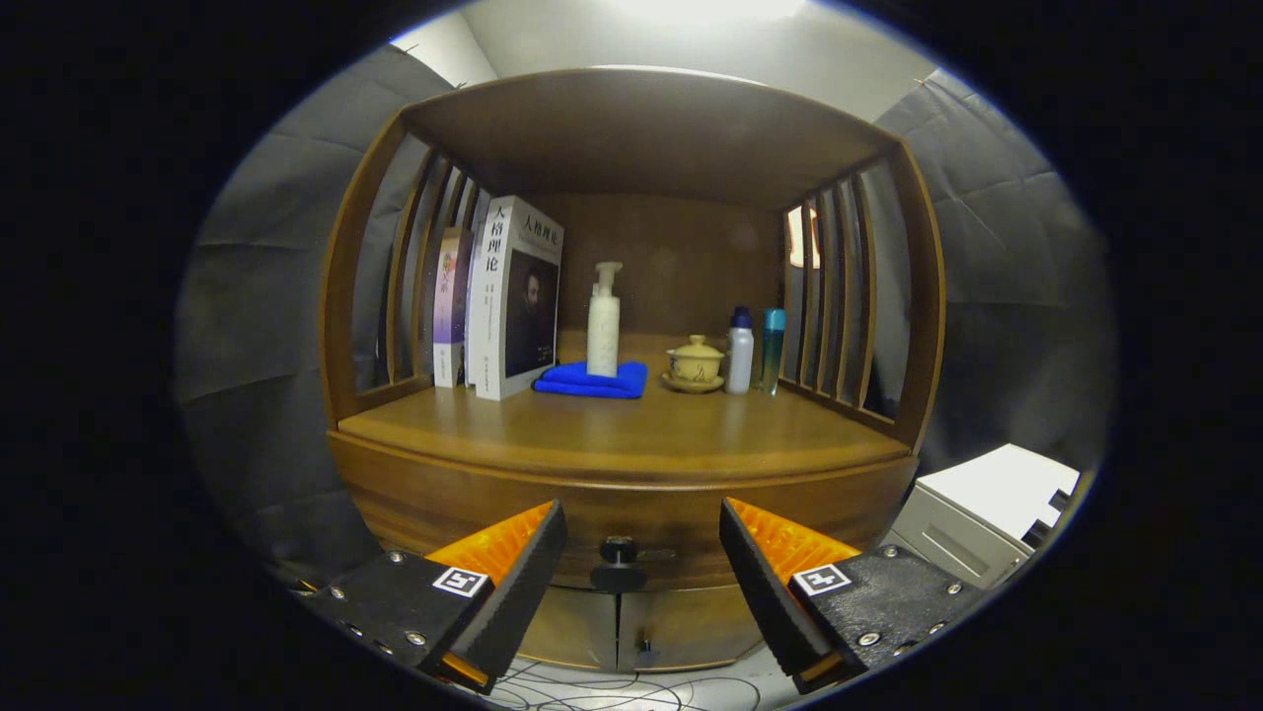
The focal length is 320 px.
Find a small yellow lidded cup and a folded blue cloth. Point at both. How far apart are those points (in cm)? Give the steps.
Small yellow lidded cup: at (695, 363), depth ≈ 42.2 cm
Folded blue cloth: at (593, 380), depth ≈ 39.7 cm
Gap across the image ≈ 13.2 cm
Depth gap = 42.2 - 39.7 = 2.5 cm
Straight-line distance = sqrt(gap across the image^2 + depth gap^2) = sqrt(13.2^2 + 2.5^2) = 13.4 cm
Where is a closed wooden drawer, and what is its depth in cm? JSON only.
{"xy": [631, 509], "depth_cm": 19.1}
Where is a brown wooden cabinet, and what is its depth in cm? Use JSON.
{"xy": [631, 464], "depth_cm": 21.0}
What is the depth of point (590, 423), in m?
0.29
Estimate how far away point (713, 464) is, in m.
0.21
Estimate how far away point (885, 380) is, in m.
0.88
